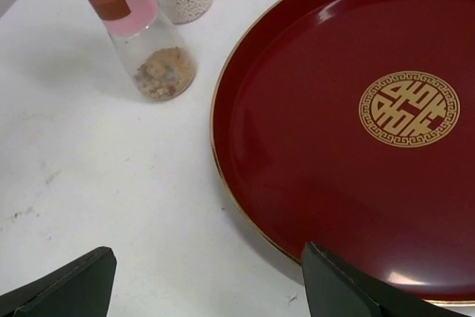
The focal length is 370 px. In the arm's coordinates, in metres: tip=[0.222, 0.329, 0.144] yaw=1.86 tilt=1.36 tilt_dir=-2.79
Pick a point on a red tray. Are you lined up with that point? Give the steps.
Red tray: at (365, 109)
Where the gripper would land if lowered vertically: (266, 312)
Error right in the image ≈ 0.092 m
Error up in the image ≈ 0.148 m
Image right, in the arm's axes = (cos(yaw), sin(yaw)) = (cos(1.86), sin(1.86)) = (-0.285, 0.958)
Image up, in the arm's axes = (-sin(yaw), cos(yaw)) = (-0.958, -0.285)
Move = error right × image right + error up × image up = 0.092 × (-0.285, 0.958) + 0.148 × (-0.958, -0.285) = (-0.168, 0.046) m
New position = tip + move = (0.222, 0.329) + (-0.168, 0.046) = (0.054, 0.375) m
Length of the move = √((-0.168)² + 0.046²) = 0.174 m
Lined up (within 0.02 m)? 0.174 ≥ 0.02, so no
